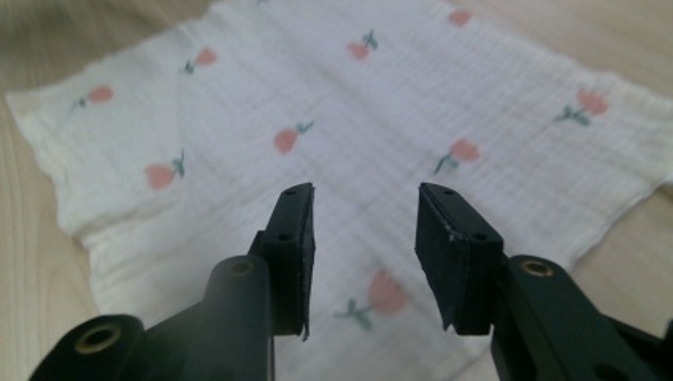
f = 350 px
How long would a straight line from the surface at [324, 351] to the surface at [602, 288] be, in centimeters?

roughly 11.9 cm

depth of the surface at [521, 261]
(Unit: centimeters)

It's roughly 6.9 cm from the lens.

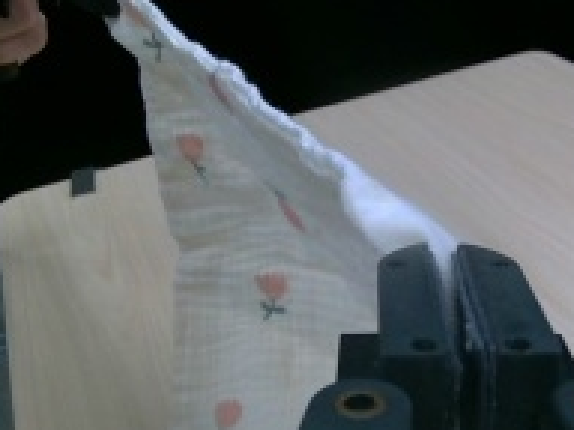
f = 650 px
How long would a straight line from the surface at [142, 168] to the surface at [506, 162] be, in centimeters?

roughly 33.3 cm

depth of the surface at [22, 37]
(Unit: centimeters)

It's roughly 37.3 cm from the lens.

